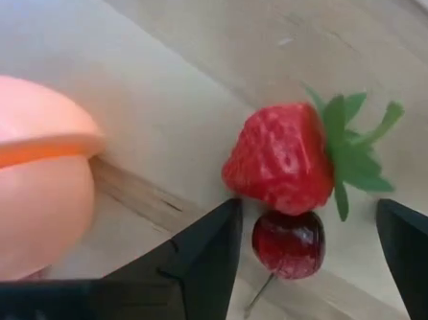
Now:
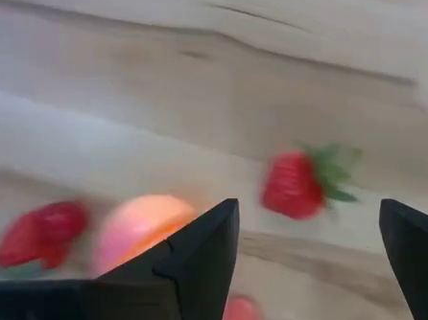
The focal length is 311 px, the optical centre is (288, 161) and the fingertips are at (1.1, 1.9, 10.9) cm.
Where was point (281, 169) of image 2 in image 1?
[277, 124]
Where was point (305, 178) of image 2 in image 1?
[311, 144]
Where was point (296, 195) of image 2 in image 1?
[292, 172]
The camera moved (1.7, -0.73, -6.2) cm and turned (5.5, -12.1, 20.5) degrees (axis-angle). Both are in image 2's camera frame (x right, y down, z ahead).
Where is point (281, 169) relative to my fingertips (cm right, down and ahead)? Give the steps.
Match in image 1: (277, 124)
Lens distortion: small
With the camera's turn undone = (277, 124) rotated by (-5.5, 12.1, -20.5) degrees = (335, 148)
Shift in x = 335 - 281 = 54 px
Pixels from centre = 335 - 288 = 47 px
Depth = (focal length * move right - pixels from centre * move ahead) / shift = (311 * 1.7 - 47 * (-6.2)) / 54 = (528.7 - (-291.4)) / 54 = 820.1 / 54 = 15.2 cm
Right of the camera = (x - centre x) * depth / focal length = (281 - 288) * 15.2 / 311 = -0.3 cm
Down from the camera = (y - centre y) * depth / focal length = (169 - 161) * 15.2 / 311 = 0.4 cm
From the fingertips = (right, down, depth) - fingertips = (-0.3, 0.4, 15.2) - (1.1, 1.9, 10.9) = (-1.4, -1.5, 4.3) cm
Would closing now pinch that exact spot? no
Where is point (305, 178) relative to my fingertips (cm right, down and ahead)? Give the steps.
Match in image 1: (311, 144)
Lens distortion: small
With the camera's turn undone = (311, 144) rotated by (-5.5, 12.1, -20.5) degrees = (375, 154)
Shift in x = 375 - 305 = 70 px
Pixels from centre = 375 - 288 = 87 px
Depth = (focal length * move right - pixels from centre * move ahead) / shift = (311 * 1.7 - 87 * (-6.2)) / 70 = (528.7 - (-539.4)) / 70 = 1068.1 / 70 = 15.3 cm
Right of the camera = (x - centre x) * depth / focal length = (305 - 288) * 15.3 / 311 = 0.8 cm
Down from the camera = (y - centre y) * depth / focal length = (178 - 161) * 15.3 / 311 = 0.8 cm
From the fingertips = (right, down, depth) - fingertips = (0.8, 0.8, 15.3) - (1.1, 1.9, 10.9) = (-0.3, -1.1, 4.4) cm
Would closing now pinch that exact spot? no
